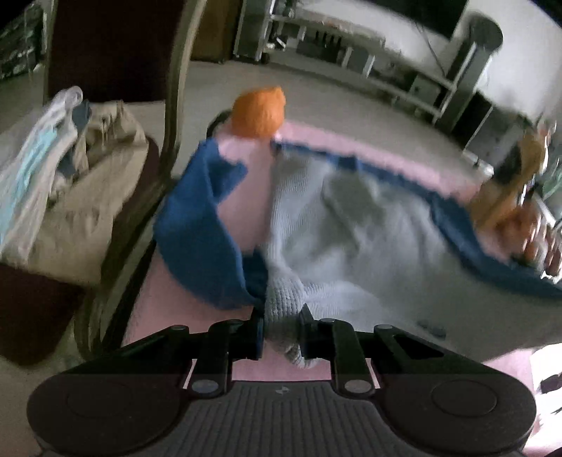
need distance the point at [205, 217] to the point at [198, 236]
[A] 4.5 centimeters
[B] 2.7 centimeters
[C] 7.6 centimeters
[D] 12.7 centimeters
B
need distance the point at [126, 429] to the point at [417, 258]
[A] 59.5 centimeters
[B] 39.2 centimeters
B
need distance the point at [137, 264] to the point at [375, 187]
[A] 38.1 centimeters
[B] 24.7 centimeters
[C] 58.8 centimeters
A
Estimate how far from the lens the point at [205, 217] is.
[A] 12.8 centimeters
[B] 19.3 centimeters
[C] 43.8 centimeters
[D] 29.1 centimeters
D
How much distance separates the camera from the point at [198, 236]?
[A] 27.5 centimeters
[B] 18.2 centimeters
A
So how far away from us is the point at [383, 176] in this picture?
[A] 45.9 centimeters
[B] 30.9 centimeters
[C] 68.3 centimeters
A
